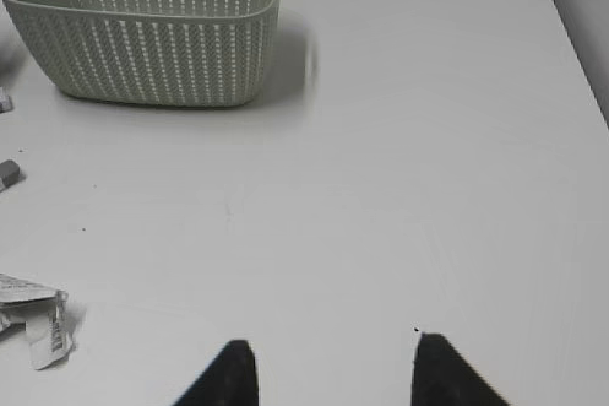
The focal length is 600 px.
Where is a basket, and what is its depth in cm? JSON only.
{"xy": [145, 43], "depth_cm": 44.8}
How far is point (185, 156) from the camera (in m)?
0.478
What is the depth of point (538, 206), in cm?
47.0
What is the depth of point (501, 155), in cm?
50.4
